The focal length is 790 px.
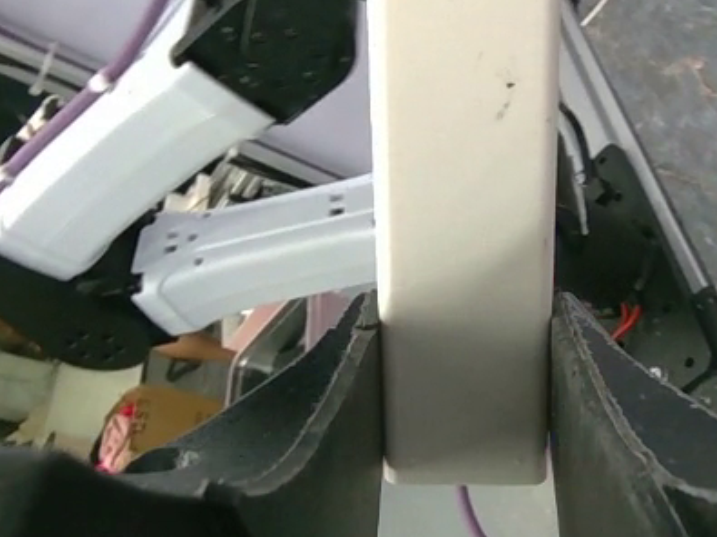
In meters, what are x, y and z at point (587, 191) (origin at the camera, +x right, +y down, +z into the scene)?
(0.165, -0.055, 0.545)

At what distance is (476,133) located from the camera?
0.118 metres

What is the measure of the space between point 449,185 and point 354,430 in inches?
1.57

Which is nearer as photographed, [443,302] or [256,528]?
[256,528]

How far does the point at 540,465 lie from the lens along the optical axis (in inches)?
5.33

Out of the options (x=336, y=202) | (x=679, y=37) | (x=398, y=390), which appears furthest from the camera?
(x=679, y=37)

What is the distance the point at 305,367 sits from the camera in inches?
4.19

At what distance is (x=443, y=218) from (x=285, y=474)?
6.0 centimetres

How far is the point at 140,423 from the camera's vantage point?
2886mm

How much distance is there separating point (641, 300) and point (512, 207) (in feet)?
1.245

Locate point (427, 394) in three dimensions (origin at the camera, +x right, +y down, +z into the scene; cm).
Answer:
(1.2, 2.1, 13.3)

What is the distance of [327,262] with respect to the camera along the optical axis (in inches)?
17.90

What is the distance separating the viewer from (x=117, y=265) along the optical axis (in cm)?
46.8

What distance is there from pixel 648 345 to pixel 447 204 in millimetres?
376

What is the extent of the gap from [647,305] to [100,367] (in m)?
0.334

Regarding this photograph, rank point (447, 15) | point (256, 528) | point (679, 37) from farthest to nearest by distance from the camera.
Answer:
1. point (679, 37)
2. point (447, 15)
3. point (256, 528)

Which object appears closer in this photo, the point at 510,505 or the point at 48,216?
the point at 48,216

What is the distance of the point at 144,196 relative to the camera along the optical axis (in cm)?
41.1

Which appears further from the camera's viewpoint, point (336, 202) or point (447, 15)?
point (336, 202)

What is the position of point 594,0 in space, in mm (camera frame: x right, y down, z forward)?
(210, -238, 661)

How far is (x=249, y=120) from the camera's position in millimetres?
359

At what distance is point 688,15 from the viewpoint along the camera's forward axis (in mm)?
527

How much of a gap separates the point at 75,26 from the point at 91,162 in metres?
0.362
